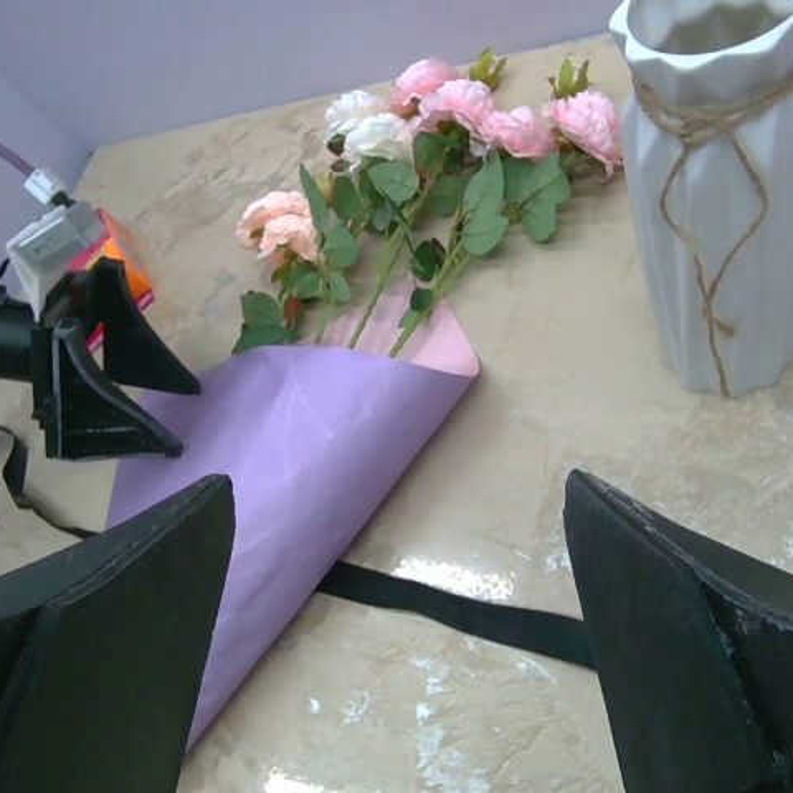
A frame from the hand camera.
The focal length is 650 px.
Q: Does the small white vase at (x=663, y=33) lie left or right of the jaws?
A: Right
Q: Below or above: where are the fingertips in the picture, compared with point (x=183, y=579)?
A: Above
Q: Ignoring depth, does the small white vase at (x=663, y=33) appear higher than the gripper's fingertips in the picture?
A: Yes
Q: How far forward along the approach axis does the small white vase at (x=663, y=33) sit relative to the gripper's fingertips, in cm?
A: 19.0 cm
